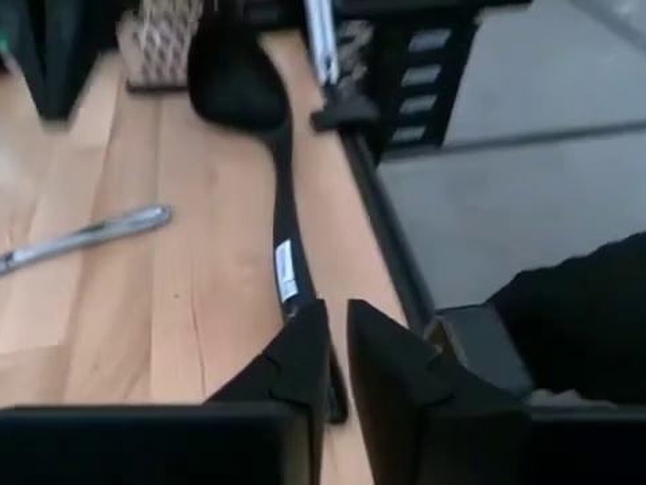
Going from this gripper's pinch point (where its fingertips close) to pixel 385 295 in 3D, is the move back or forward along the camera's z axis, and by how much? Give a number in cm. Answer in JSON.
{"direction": "forward", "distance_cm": 17.2}

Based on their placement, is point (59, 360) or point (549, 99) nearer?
point (59, 360)

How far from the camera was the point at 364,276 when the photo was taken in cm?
29.0

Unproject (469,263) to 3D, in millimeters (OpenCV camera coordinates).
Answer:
(456, 66, 1395)

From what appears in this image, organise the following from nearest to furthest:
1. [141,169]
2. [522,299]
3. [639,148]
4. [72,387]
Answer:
[72,387]
[141,169]
[522,299]
[639,148]

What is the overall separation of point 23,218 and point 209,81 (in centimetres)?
18.5

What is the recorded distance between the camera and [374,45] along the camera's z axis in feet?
1.68

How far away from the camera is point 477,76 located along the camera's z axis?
2.13 m

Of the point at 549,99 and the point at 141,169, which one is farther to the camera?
the point at 549,99

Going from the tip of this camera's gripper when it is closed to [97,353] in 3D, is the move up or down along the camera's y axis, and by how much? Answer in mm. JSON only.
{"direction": "down", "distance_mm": 45}

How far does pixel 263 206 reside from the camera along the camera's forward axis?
1.079 ft

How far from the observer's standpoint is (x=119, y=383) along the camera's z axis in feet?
0.77

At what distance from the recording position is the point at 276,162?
13.83 inches

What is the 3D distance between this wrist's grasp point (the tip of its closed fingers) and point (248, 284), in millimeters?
181

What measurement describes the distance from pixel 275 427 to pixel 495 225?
158.2cm

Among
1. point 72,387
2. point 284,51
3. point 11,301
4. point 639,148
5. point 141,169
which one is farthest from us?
point 639,148

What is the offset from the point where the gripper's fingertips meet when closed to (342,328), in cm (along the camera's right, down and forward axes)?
(0.8, 3.2, 15.6)

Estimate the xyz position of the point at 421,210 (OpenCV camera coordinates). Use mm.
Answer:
(339, -109, 1531)

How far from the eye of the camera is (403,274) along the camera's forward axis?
0.29m

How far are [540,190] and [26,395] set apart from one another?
67.24 inches

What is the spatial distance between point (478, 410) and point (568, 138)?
81.76 inches

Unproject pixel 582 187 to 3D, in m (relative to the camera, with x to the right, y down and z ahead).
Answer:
(0.944, -0.199, 1.639)

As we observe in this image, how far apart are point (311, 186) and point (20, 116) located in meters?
0.29

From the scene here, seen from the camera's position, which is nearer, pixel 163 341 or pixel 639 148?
pixel 163 341

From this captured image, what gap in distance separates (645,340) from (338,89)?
0.43m

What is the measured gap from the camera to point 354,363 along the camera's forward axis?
0.09 meters

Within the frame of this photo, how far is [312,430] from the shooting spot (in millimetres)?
69
